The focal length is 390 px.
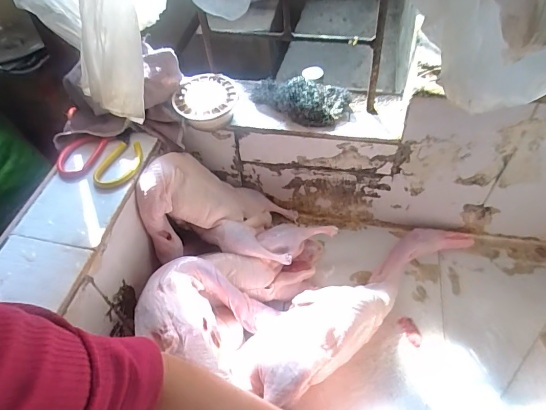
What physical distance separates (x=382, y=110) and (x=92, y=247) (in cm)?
44.5

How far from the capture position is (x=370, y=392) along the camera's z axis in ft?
1.815

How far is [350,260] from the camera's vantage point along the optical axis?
0.667 meters

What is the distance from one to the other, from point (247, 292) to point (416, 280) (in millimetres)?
287

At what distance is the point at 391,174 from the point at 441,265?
18.7 cm

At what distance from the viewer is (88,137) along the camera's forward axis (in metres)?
0.545

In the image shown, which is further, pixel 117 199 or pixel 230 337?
pixel 230 337

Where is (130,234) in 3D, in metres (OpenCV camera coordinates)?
(-0.192, 0.039, 0.524)

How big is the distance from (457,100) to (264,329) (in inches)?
15.96

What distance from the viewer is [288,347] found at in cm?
53.1

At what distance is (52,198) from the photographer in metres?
0.491

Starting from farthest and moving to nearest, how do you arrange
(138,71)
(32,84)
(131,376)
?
(32,84), (138,71), (131,376)

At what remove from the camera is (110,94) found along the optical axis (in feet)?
1.387

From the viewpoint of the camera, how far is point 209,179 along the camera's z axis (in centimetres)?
62.5

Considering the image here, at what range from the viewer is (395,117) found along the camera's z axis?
0.571m

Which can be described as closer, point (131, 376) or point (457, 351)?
point (131, 376)

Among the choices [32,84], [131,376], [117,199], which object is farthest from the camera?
[32,84]

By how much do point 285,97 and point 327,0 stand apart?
0.652m

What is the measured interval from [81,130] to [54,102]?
808mm

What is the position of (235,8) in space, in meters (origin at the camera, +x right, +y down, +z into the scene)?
(-0.030, -0.160, 0.313)

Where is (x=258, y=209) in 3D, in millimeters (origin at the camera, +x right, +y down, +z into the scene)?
(-24, 8, 681)

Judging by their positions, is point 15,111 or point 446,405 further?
point 15,111

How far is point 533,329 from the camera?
0.582 m
